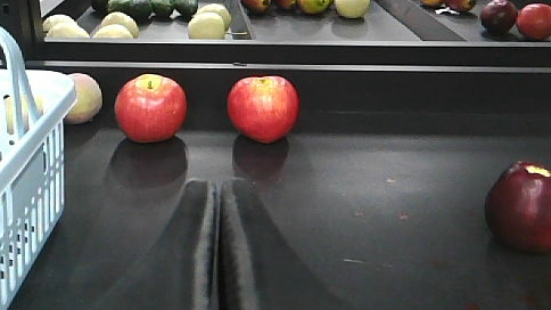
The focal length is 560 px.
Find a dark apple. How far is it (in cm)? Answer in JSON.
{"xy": [529, 206], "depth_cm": 52.2}
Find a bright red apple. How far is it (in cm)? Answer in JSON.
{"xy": [536, 23], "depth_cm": 116.9}
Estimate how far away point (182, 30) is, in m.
1.272
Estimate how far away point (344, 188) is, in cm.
66.2
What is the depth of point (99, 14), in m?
1.383
